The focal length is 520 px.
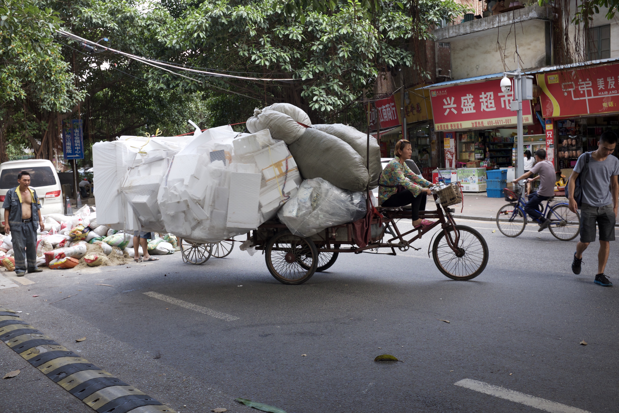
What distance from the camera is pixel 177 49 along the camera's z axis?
17.6 metres

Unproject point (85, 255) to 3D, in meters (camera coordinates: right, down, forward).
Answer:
(-3.77, 0.82, 8.74)

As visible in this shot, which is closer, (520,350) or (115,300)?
(520,350)

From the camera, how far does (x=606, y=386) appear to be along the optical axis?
3340mm

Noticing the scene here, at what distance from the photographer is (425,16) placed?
54.8 ft

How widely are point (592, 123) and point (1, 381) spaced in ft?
55.0

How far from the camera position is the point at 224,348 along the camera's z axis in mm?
4289

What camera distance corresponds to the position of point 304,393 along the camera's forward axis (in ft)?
11.2

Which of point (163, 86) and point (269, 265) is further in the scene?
point (163, 86)

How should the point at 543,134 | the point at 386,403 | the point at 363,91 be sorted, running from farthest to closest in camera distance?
1. the point at 363,91
2. the point at 543,134
3. the point at 386,403

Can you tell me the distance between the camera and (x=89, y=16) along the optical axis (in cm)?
1806

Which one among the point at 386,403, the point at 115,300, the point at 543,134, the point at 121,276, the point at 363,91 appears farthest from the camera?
the point at 363,91

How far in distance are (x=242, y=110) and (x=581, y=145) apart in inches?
534

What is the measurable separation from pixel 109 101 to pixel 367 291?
23898mm

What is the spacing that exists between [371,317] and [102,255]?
559cm

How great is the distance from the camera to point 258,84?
19.0 metres

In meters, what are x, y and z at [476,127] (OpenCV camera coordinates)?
(5.76, -2.74, 17.89)

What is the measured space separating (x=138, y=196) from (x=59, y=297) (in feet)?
5.20

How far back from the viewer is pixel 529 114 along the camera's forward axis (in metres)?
16.2

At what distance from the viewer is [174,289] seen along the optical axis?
6.55 m

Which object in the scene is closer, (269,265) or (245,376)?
(245,376)

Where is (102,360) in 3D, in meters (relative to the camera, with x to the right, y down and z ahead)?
(-1.65, 1.23, 4.14)

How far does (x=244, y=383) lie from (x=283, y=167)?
3.06 metres
